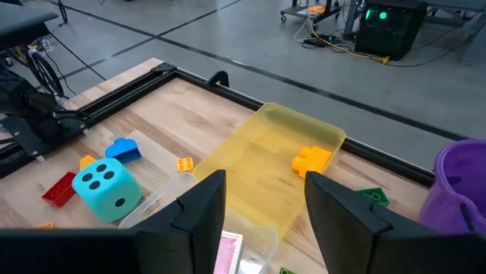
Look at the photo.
(1) Report the distance the green brick near (375, 193) lies ahead of the fingertips along the gripper's heading.
Solution: 273 mm
(2) Report the distance the purple bucket near (452, 213) lies ahead of the fingertips along the gripper's heading.
Solution: 161 mm
(3) Report the distance the yellow tray near (255, 154) lies ahead of the fingertips along the gripper's heading.
Solution: 393 mm
(4) Left/right offset of the purple bucket near (452, 213) with respect to the end effector?
Solution: 254 mm right
(5) Quick one: is the green brick near (375, 193) leftward of the tool tip?
Solution: nope
(6) What's the vertical misalignment between the gripper heading and the green brick near (375, 193), seen in the wrist cam?
Solution: 186 mm down
(7) by how far is the purple bucket near (452, 213) above or below the gripper axis in the wrist cam image
Solution: 142 mm down
